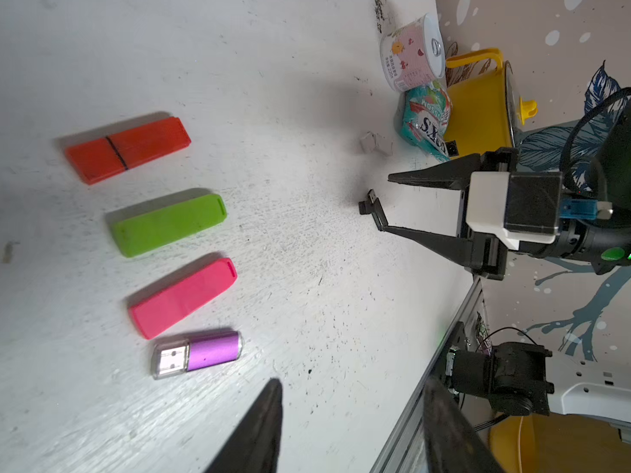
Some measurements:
In terms of distance to the camera, between the point at 291,433 and the point at 473,192 the larger belongs to the point at 291,433.
Measured from the camera, the point at 392,74 is 14.8 inches away.
The distance from the camera to the point at 391,110 comes out to 15.3 inches.
Comparing the point at 217,137 with the point at 356,460, the nearer to the camera is the point at 217,137.
